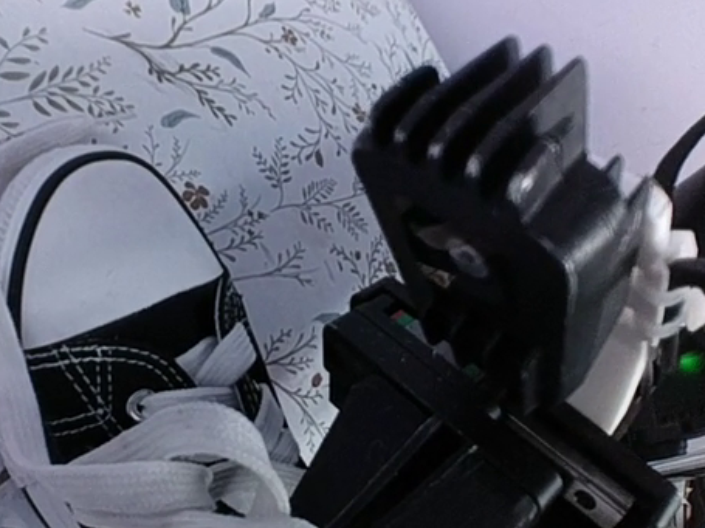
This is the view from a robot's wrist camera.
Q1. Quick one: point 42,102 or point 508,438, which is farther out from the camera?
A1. Point 42,102

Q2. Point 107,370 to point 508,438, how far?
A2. 9.8 cm

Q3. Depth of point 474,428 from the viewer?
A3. 10.8 cm

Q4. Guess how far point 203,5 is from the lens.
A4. 26.5 cm

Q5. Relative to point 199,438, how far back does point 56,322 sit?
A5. 2.6 cm

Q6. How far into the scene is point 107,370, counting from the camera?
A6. 12.3 cm

